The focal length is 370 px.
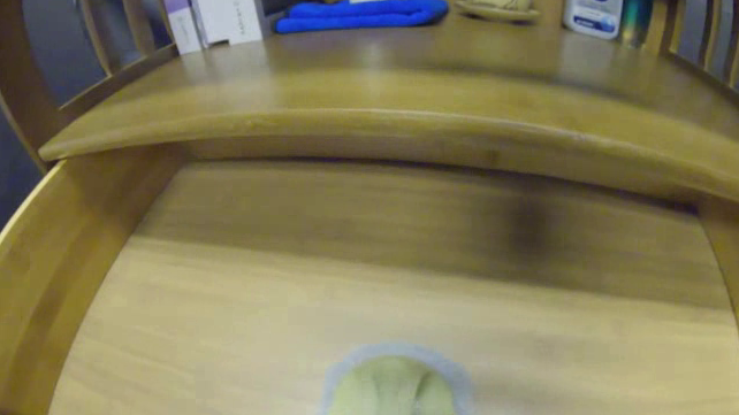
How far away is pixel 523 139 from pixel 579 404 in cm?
15.6

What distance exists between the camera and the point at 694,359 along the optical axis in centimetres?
14.8

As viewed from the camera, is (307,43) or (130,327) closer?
(130,327)

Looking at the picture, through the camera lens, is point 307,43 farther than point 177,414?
Yes

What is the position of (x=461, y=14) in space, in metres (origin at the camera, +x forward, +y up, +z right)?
(0.342, 0.251, 0.091)

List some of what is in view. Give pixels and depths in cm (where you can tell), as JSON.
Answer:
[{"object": "bench", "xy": [437, 95], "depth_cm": 15.0}, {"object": "saucer", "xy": [498, 15]}, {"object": "open drawer", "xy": [403, 325], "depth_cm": 19.5}, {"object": "folded blue cloth", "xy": [363, 13], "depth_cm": 28.5}]

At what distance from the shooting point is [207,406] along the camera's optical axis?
16.2cm

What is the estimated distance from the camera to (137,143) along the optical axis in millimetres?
168

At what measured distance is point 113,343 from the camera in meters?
0.200

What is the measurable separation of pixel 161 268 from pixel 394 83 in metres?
0.219

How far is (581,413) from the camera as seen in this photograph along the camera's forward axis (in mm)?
140

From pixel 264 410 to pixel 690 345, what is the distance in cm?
27.0

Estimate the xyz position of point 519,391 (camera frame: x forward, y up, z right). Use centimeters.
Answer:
(15.6, -10.5, 7.8)

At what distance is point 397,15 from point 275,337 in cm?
30.1

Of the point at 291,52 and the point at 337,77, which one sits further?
the point at 291,52

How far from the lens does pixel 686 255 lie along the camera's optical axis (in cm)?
21.2

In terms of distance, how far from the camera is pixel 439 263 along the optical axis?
22.6 cm

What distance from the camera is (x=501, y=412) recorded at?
0.489ft
